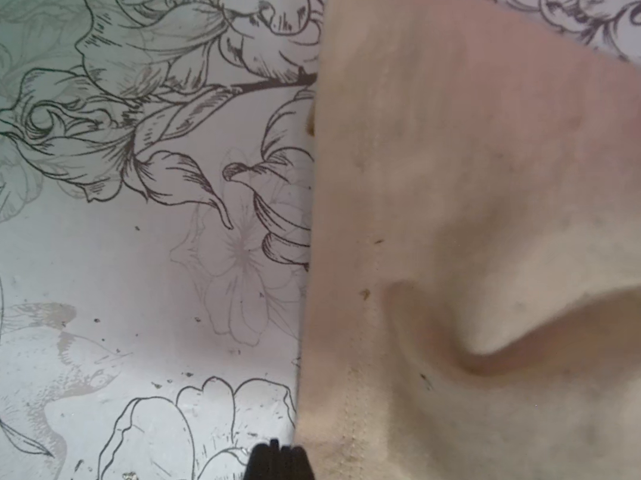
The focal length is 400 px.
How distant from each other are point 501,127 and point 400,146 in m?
0.032

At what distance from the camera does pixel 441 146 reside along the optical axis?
13.4cm

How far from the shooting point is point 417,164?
0.134 metres

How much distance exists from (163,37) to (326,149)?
0.231 feet

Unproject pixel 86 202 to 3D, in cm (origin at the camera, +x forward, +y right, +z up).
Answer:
(13.7, -8.5, 1.3)

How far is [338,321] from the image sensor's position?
0.136 meters

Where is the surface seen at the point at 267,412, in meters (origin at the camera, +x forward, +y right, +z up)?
(0.138, -0.019, -0.056)

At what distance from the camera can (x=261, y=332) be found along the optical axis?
138 mm

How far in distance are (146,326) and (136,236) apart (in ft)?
0.100

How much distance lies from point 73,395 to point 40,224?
0.059m

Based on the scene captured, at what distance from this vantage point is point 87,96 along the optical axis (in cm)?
13.8

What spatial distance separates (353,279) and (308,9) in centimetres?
9.0

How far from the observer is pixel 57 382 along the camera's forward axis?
0.135 metres

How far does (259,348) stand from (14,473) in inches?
3.91

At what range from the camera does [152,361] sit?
0.137m

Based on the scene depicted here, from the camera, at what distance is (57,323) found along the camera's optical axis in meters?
0.136

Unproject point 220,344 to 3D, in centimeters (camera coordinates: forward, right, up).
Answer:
(13.8, -3.6, -3.4)

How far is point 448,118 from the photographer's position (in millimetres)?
134
